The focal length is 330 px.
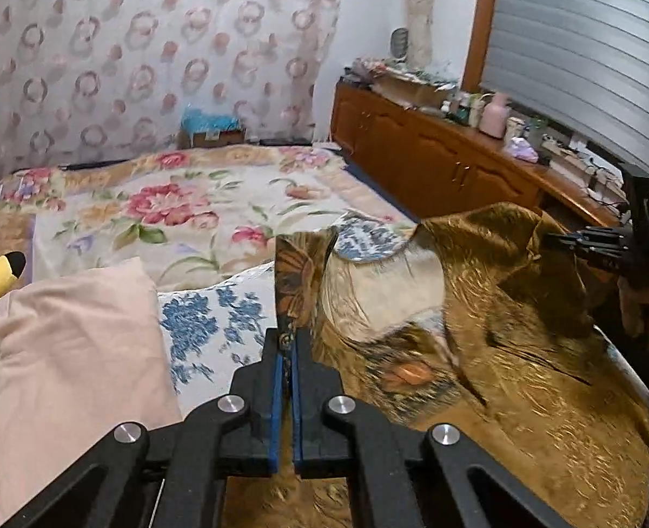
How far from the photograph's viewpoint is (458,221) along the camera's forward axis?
383 millimetres

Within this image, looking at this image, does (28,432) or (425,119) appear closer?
(28,432)

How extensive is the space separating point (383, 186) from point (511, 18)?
4.349 ft

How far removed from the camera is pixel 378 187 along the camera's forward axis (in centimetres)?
135.4

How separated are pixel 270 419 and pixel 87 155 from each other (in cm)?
199.4

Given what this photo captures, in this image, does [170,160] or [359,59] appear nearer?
[170,160]

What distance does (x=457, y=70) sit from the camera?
165.0cm

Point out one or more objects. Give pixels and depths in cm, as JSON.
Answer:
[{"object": "floral bedspread", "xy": [188, 203], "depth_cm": 93.7}, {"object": "pink folded cloth", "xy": [74, 354], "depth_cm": 17.9}]

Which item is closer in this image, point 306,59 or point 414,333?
point 414,333

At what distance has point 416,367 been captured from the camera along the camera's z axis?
27.6cm

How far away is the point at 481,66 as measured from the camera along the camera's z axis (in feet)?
5.071

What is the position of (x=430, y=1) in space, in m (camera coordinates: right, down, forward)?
(0.717, -1.606, 1.539)

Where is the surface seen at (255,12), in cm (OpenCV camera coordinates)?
(-34.8, -141.8, 147.2)

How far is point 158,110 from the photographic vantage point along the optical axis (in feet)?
5.100

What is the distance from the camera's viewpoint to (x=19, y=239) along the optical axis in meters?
0.604

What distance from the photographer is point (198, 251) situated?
764mm

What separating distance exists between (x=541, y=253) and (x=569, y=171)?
1370 millimetres

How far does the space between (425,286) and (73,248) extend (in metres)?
0.798
